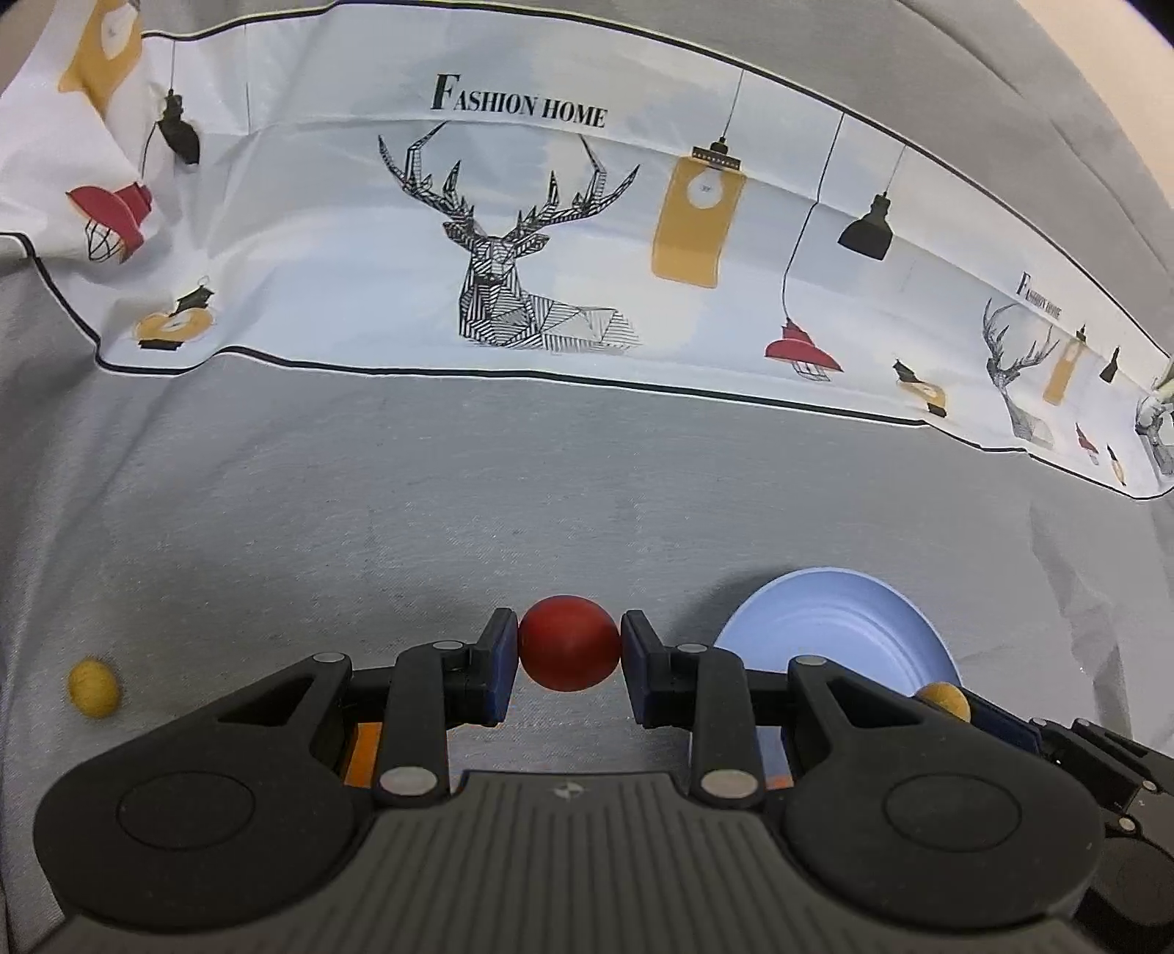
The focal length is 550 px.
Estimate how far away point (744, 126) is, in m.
0.338
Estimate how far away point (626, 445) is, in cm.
32.1
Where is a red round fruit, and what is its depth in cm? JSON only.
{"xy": [569, 641], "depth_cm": 14.3}
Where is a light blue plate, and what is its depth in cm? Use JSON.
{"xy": [850, 617], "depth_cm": 28.5}
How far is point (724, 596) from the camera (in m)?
0.285
